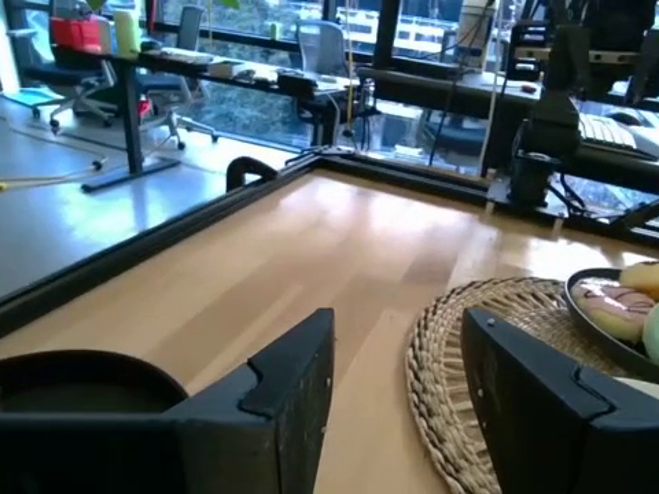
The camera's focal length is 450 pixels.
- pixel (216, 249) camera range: 50 centimeters
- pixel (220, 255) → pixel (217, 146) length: 358 centimeters
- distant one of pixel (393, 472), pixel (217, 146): pixel (217, 146)
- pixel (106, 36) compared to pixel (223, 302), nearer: pixel (223, 302)
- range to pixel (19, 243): 233 centimeters
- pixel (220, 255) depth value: 49 centimeters
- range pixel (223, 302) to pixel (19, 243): 241 centimeters
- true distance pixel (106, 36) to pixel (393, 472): 292 centimeters
